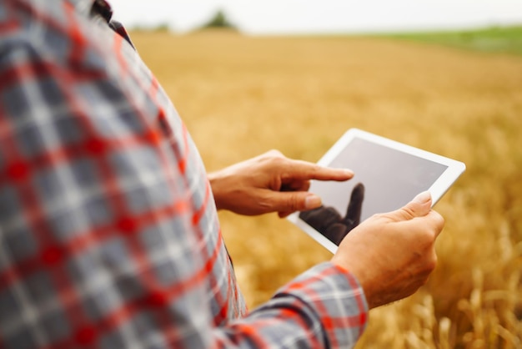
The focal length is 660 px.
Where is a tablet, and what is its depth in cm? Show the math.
Pixel: (372, 184)
Edges: (288, 219), (460, 162)
Size in pixels = √((460 − 288)² + (219 − 162)²) = 181 px
Actual size ≈ 23.5 cm
Distance = focal length × actual size / size in pixels = 660 × 23.5 / 181 = 85.7 cm
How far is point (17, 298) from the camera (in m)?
0.514
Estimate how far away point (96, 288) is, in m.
0.516
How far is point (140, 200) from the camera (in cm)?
53.0
